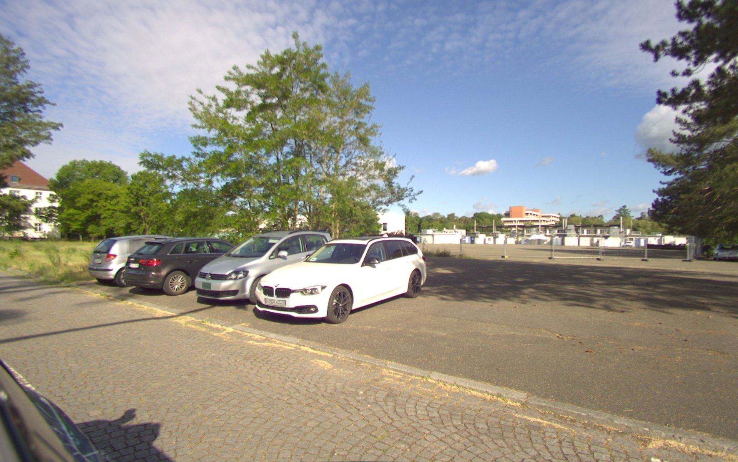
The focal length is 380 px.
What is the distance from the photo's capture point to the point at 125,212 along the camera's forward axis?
62987 millimetres

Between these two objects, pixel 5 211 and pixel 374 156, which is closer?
pixel 374 156

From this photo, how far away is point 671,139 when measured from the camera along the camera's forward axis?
4066 cm

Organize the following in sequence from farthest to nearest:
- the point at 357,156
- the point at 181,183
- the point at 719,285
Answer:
the point at 357,156, the point at 181,183, the point at 719,285

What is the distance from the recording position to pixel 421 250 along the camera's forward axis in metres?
9.66

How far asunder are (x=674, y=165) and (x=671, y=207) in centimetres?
400

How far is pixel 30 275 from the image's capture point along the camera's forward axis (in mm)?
15077

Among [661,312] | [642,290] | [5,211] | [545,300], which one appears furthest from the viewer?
[5,211]

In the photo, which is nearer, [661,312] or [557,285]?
[661,312]

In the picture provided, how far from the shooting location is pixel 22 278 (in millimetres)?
14241

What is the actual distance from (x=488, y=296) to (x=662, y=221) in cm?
3801

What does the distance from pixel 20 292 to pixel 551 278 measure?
15.1 metres

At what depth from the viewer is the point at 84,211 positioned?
6742 centimetres

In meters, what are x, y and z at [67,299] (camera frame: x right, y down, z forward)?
(-7.09, 1.61, 9.18)

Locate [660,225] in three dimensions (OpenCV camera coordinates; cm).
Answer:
(3298, -52, 4252)

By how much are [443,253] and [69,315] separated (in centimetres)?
2632

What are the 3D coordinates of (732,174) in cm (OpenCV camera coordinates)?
(2981, -431, 3101)

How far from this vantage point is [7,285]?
11.6 m

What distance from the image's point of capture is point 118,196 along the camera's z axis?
68043 mm

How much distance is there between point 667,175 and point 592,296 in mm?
39931

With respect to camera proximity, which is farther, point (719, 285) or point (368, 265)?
point (719, 285)

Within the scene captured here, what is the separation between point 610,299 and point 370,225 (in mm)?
15126

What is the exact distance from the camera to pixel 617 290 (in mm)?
9610
